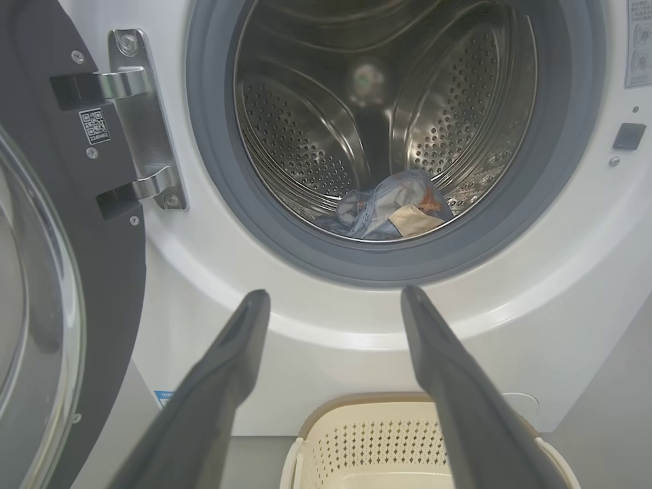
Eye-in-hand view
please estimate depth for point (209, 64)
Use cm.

I'd estimate 26.3 cm.

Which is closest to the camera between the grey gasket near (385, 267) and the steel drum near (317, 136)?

The grey gasket, I think.

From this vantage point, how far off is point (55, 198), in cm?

Roughly 21.4 cm from the viewpoint.

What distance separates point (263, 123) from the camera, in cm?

64.3 cm.

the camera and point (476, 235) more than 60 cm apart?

No.

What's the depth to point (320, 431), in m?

I'd say 0.418 m.

